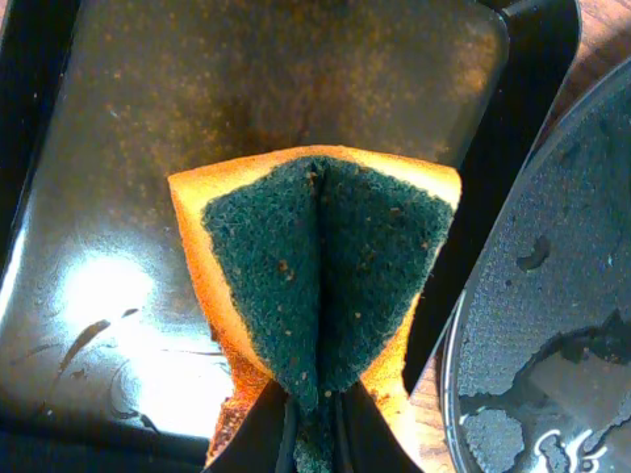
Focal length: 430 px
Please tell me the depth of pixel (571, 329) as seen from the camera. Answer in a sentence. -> The camera is separated from pixel (571, 329) by 25.6 cm.
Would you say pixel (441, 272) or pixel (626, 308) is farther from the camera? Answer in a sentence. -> Comparing pixel (626, 308) and pixel (441, 272), the more distant object is pixel (626, 308).
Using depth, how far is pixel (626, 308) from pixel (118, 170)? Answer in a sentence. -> The segment joining pixel (626, 308) and pixel (118, 170) has a length of 29.5 cm.
